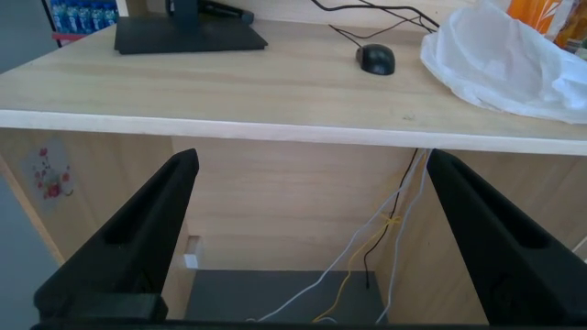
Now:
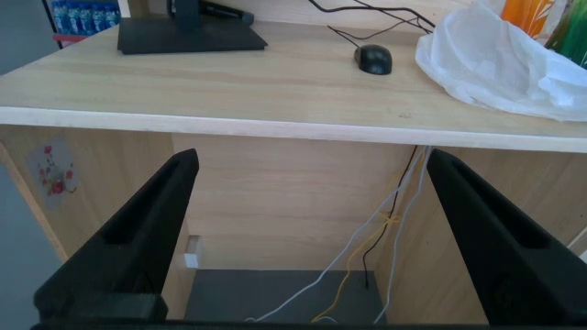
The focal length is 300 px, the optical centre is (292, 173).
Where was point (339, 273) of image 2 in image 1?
[340, 274]
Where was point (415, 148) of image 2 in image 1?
[417, 149]
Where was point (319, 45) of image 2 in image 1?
[320, 44]
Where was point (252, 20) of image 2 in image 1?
[252, 19]
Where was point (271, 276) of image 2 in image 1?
[271, 277]
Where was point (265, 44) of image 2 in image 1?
[265, 43]
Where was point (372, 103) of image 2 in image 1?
[376, 104]
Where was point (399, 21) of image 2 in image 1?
[401, 20]
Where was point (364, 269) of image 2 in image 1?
[365, 270]
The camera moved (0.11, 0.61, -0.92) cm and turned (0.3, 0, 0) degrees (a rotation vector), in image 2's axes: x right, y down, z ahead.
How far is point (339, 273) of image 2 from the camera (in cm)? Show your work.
Match in image 1: (340, 274)
Lens distortion: small
Corrected for the turn = (340, 274) rotated by (-0.3, 0, 0) degrees = (340, 276)
Parallax in y = 276 - 273 = 3 px, too small to triangulate
Depth ≈ 121.7 cm
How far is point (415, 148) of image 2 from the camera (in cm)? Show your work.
Match in image 1: (417, 149)
Lens distortion: small
Corrected for the turn = (417, 149) rotated by (-0.3, 0, 0) degrees = (417, 151)
Parallax in y = 151 - 148 = 3 px, too small to triangulate
Depth ≈ 88.1 cm
